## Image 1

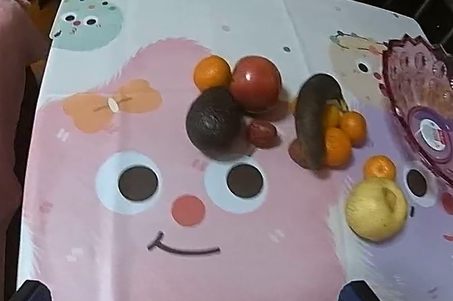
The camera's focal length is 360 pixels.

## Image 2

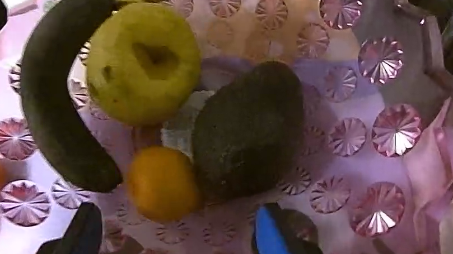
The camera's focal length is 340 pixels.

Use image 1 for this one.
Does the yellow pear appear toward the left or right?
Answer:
right
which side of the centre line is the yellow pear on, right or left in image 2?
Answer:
left
